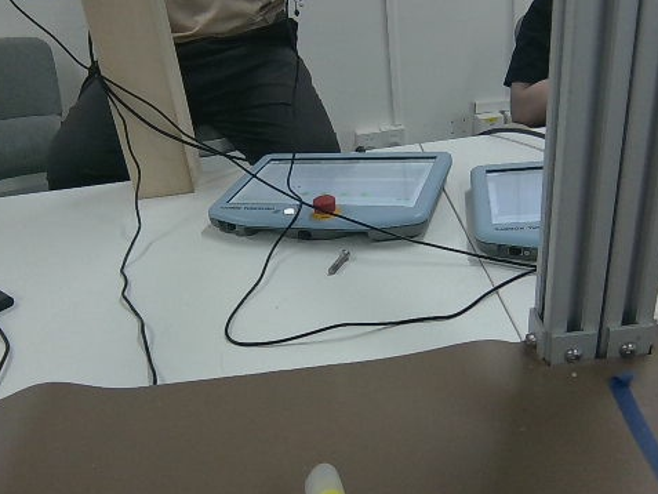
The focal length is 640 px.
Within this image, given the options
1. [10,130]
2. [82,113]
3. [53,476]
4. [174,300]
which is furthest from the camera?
[10,130]

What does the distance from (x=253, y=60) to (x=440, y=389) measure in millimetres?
1065

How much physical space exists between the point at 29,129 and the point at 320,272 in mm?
1717

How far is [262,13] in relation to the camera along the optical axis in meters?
1.364

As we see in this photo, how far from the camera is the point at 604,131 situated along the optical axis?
323 mm

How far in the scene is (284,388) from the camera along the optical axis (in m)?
0.405

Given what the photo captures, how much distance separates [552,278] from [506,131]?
2.494 ft

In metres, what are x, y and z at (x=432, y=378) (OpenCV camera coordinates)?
(0.064, 0.081, 0.396)

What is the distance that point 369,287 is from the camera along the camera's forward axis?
700 millimetres

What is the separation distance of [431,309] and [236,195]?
1.196 ft

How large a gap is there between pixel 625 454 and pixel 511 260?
393mm

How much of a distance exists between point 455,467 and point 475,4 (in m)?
2.129

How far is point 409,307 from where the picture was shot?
0.660m

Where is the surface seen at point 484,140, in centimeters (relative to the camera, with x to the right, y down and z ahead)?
(25.4, -17.4, 105.5)

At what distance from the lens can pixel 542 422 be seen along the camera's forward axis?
1.165 ft

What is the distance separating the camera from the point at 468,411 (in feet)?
1.210

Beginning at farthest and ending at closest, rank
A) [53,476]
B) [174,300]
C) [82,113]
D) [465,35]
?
[465,35] > [82,113] > [174,300] > [53,476]

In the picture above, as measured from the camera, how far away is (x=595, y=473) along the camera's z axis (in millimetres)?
322

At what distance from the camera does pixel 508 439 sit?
348 mm

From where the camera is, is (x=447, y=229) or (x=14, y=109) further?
(x=14, y=109)

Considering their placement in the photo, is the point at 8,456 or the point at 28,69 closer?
the point at 8,456

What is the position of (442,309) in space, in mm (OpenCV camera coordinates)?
(114, 63, 649)

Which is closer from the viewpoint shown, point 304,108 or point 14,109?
point 304,108
